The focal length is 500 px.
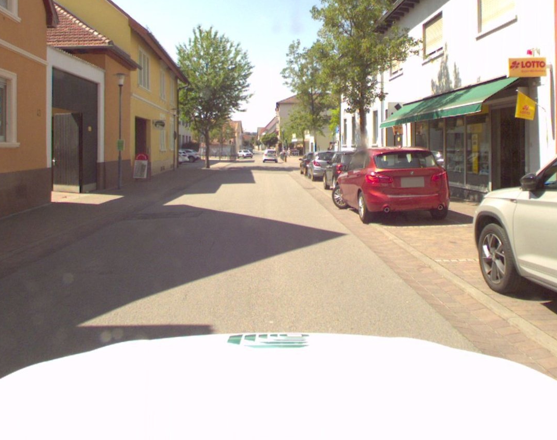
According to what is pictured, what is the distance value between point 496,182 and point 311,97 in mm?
23799

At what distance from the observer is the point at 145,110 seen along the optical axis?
26.8 m

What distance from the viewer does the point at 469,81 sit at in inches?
557

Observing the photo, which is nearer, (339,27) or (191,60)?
(339,27)

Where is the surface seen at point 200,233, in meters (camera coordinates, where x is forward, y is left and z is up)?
(8.18, 1.28, -0.19)

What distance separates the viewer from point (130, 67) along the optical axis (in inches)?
900

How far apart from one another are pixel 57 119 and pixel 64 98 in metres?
2.35

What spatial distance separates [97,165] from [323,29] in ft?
32.2

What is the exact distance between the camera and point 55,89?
14.9 metres

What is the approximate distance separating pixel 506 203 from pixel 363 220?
18.3 ft

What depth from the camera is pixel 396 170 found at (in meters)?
10.1

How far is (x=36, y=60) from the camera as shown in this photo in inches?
514

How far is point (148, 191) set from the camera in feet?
57.8

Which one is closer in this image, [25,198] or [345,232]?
[345,232]

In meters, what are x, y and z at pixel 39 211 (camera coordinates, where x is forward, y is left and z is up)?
(10.87, 5.25, 0.22)

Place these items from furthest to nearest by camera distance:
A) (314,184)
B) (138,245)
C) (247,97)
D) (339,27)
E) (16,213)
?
(247,97) → (314,184) → (339,27) → (16,213) → (138,245)

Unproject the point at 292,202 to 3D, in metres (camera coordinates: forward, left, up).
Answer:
(13.59, -0.33, 0.50)

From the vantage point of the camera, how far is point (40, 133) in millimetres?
13744

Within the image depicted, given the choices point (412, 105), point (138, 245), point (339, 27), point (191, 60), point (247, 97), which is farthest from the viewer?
point (247, 97)

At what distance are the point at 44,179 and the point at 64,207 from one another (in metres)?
2.87

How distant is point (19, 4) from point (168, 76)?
23.6 m

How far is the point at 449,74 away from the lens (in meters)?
15.5

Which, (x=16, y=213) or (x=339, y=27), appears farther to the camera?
(x=339, y=27)
